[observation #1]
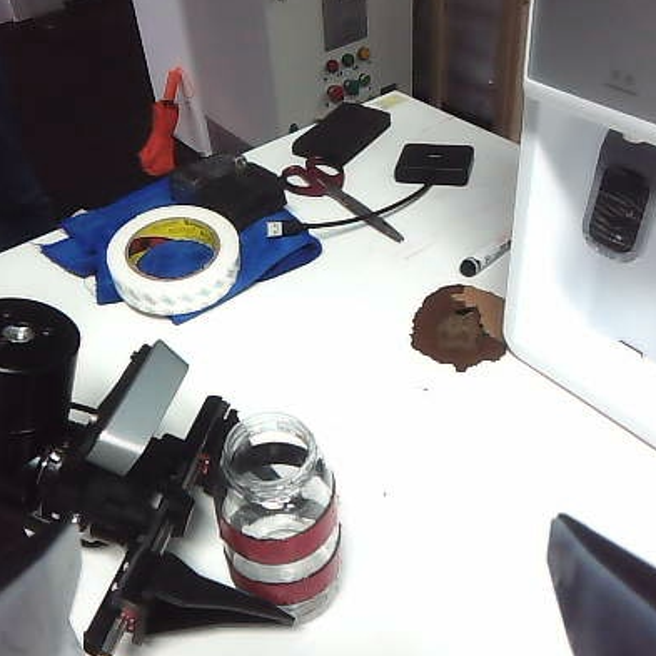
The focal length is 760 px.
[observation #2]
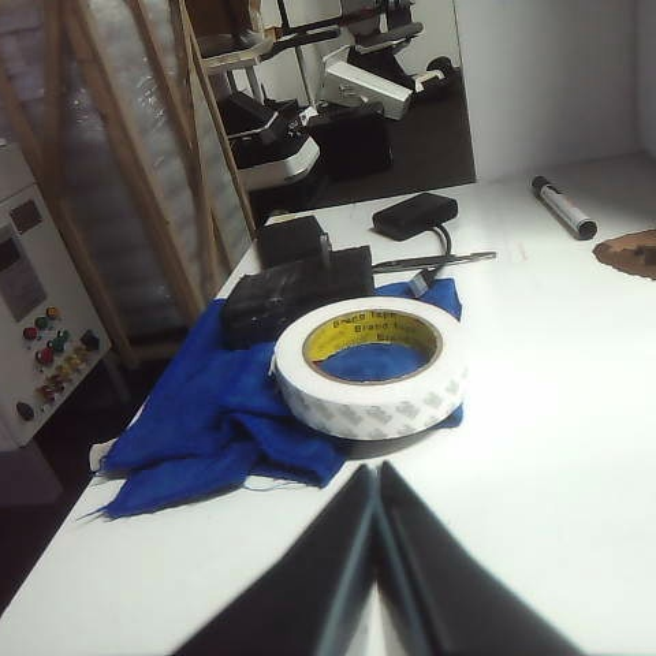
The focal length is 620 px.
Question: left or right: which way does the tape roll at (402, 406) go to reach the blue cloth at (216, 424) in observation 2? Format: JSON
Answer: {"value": "left"}

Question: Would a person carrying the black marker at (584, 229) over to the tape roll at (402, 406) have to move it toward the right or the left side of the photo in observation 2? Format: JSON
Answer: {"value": "left"}

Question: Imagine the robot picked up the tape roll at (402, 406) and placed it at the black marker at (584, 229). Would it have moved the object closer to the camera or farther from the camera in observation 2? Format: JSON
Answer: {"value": "farther"}

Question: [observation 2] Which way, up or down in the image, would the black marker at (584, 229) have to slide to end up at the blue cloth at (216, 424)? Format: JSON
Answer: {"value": "down"}

